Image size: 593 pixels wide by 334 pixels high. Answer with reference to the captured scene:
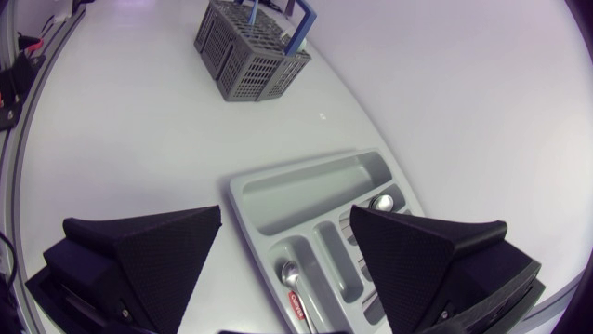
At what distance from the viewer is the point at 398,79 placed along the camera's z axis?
0.599m

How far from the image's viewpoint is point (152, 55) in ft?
0.997

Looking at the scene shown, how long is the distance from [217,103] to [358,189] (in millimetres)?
324

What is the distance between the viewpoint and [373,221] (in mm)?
89

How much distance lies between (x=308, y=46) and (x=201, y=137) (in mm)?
689

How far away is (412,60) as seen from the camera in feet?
1.793

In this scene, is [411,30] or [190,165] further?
[411,30]

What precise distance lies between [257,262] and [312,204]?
150 mm

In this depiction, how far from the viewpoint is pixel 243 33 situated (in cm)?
28.0

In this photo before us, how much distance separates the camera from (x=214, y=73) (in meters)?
0.354

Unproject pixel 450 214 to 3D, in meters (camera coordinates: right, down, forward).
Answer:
(0.491, 0.157, 0.533)

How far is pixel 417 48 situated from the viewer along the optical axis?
0.520 meters

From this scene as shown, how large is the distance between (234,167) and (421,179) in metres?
0.582

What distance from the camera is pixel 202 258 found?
8.5cm

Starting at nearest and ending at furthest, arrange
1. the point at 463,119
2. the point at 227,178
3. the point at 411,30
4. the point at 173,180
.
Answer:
the point at 173,180 < the point at 227,178 < the point at 463,119 < the point at 411,30

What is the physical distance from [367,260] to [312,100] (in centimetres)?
48.7

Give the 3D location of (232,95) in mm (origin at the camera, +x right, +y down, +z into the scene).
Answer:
(-110, -123, 339)

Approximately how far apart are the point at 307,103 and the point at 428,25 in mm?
497

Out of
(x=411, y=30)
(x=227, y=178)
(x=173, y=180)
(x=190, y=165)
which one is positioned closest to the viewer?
(x=173, y=180)

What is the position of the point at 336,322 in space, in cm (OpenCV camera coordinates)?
(5.6, 21.3, 22.9)

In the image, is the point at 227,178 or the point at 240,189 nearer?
the point at 240,189

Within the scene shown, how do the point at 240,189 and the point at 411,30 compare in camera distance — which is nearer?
the point at 240,189

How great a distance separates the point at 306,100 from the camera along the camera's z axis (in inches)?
19.94
